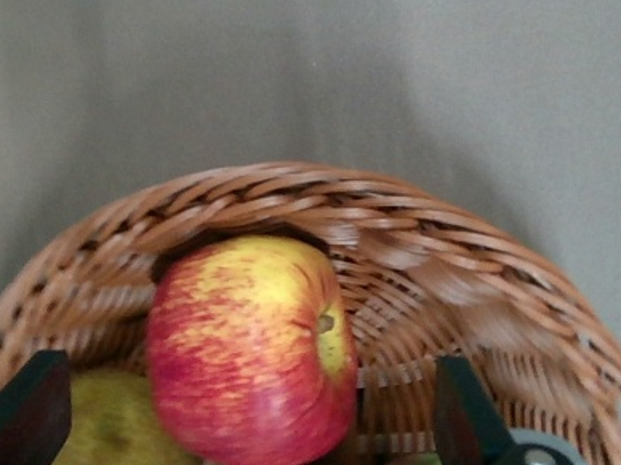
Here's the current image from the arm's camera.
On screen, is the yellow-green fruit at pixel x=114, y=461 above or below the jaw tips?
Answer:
below
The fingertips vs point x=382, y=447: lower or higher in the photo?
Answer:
higher
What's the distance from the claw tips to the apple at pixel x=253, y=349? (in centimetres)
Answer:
about 1.4 centimeters
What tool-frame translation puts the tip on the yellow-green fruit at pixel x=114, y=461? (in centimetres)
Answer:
left: 4.7 centimeters; down: 3.8 centimeters; forward: 3.2 centimeters
